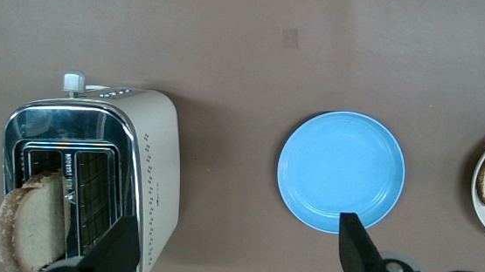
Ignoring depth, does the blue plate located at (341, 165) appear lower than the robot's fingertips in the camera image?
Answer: No
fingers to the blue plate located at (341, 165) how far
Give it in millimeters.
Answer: 404 millimeters
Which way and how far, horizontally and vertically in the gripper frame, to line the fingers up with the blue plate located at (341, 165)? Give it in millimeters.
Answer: Right: 134 millimeters / down: 84 millimeters
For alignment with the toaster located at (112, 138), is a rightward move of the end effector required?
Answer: No
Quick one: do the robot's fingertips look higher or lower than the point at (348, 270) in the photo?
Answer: Higher
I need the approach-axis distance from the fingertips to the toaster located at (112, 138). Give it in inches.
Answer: 7.9 inches
